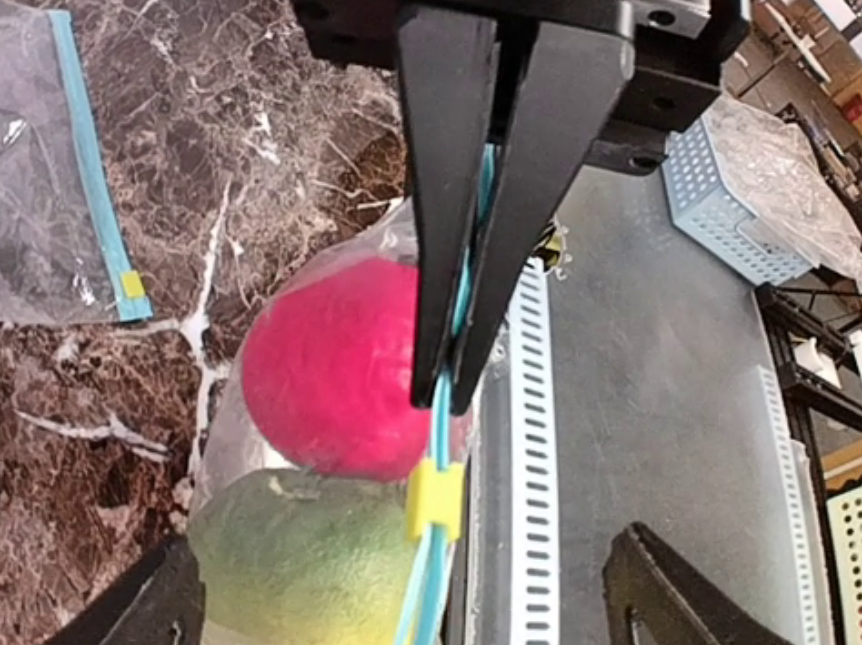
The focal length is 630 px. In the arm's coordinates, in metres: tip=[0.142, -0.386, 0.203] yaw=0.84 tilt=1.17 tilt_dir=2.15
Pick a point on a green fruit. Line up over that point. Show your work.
Green fruit: at (304, 555)
Spot straight below the gripper: (296, 589)
Error right in the picture ~ 0.002 m
Error up in the picture ~ 0.008 m
Picture right, in the arm's axes = (cos(yaw), sin(yaw)) = (cos(0.84), sin(0.84)) = (0.667, 0.745)
Picture up, in the arm's axes = (-sin(yaw), cos(yaw)) = (-0.745, 0.667)
Move = error right * picture right + error up * picture up = 0.002 * (0.667, 0.745) + 0.008 * (-0.745, 0.667) = (-0.005, 0.007) m
New position = tip + move = (0.142, -0.386) + (-0.005, 0.007) = (0.137, -0.379) m
Distance to move = sqrt((-0.005)**2 + 0.007**2) = 0.009 m
Lined up before the move (within 0.02 m)? 0.009 < 0.02, so yes
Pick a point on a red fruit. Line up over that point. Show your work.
Red fruit: at (328, 349)
Spot straight below the gripper: (296, 589)
Error right in the picture ~ 0.006 m
Error up in the picture ~ 0.066 m
Picture right, in the arm's axes = (cos(yaw), sin(yaw)) = (cos(0.84), sin(0.84)) = (0.667, 0.745)
Picture up, in the arm's axes = (-sin(yaw), cos(yaw)) = (-0.745, 0.667)
Move = error right * picture right + error up * picture up = 0.006 * (0.667, 0.745) + 0.066 * (-0.745, 0.667) = (-0.045, 0.048) m
New position = tip + move = (0.142, -0.386) + (-0.045, 0.048) = (0.097, -0.338) m
Distance to move = sqrt((-0.045)**2 + 0.048**2) = 0.066 m
Lined up before the move (within 0.02 m)? 0.066 >= 0.02, so no
